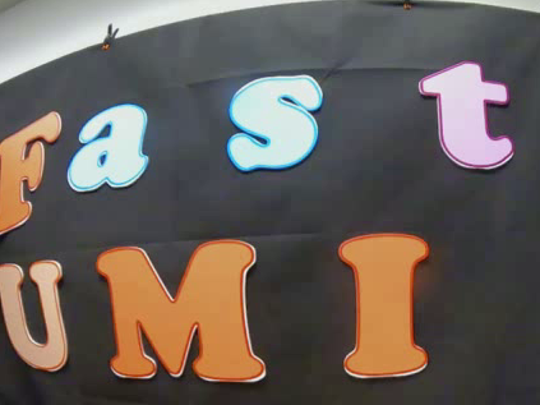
**Give me the range from the camera to pixel <485, 159>. Tell me briefly.**
Estimated at 74.0 cm.

**delta depth pixel <127, 83> vs pixel <512, 55>? Tell me briefly.**
Something like 16.5 cm.

**how far away is pixel <289, 184> from the camera in this shot
Tell me briefly.**
Looks like 80.9 cm.

